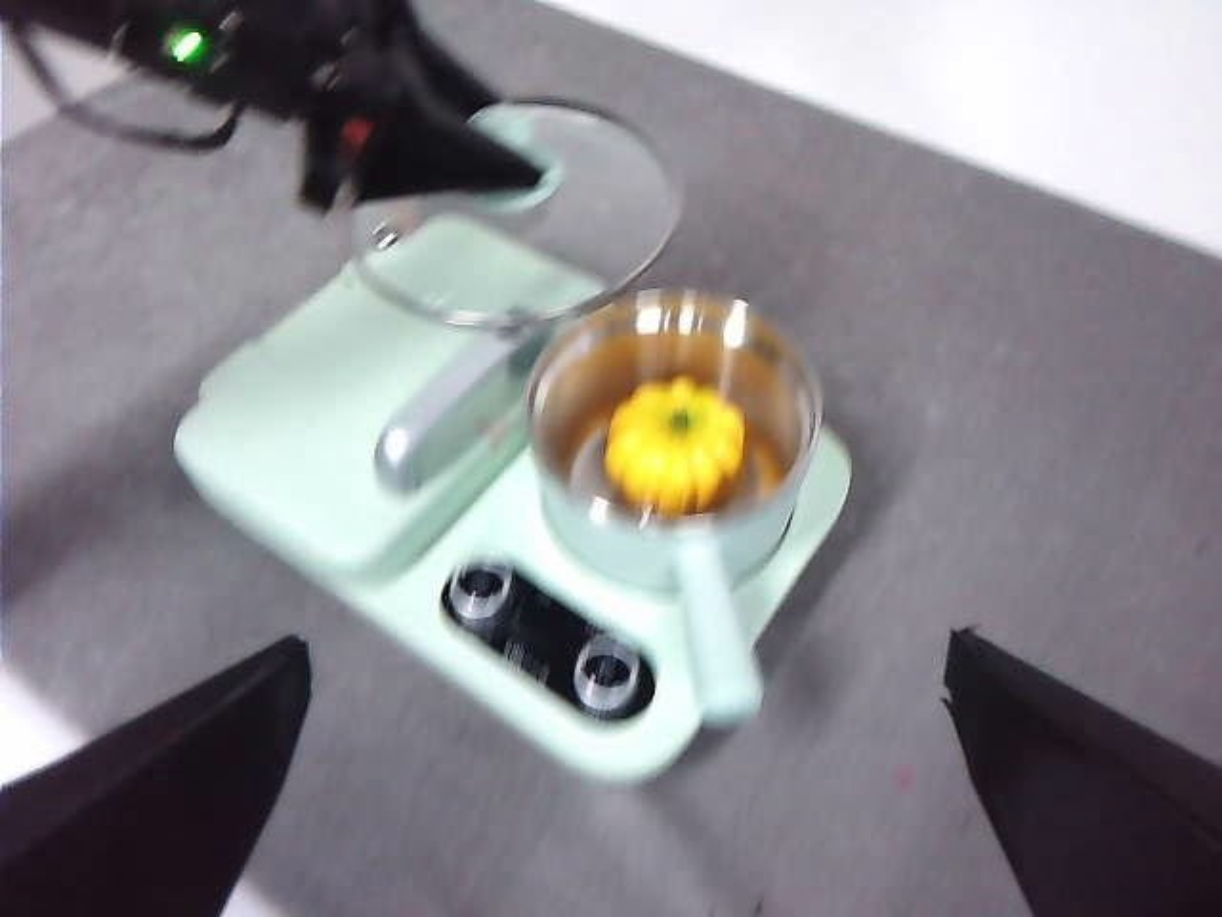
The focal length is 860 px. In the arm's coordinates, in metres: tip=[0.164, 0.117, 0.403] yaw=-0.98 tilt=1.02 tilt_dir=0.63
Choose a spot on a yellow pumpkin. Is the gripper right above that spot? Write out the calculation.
Yellow pumpkin: at (676, 434)
Going straight down, the gripper lands: below the picture
Offset right in the picture ≈ 0.012 m
Offset up in the picture ≈ 0.251 m
Picture right, in the arm's axes = (cos(yaw), sin(yaw)) = (cos(-0.98), sin(-0.98)) = (0.557, -0.830)
Picture up, in the arm's axes = (-sin(yaw), cos(yaw)) = (0.830, 0.557)
Move = offset right × picture right + offset up × picture up = 0.012 × (0.557, -0.830) + 0.251 × (0.830, 0.557) = (0.215, 0.130) m
Goal = tip + move = (0.164, 0.117) + (0.215, 0.130) = (0.379, 0.247) m
Length of the move = √(0.215² + 0.130²) = 0.251 m
Lined up (within 0.02 m)? 0.251 ≥ 0.02, so no
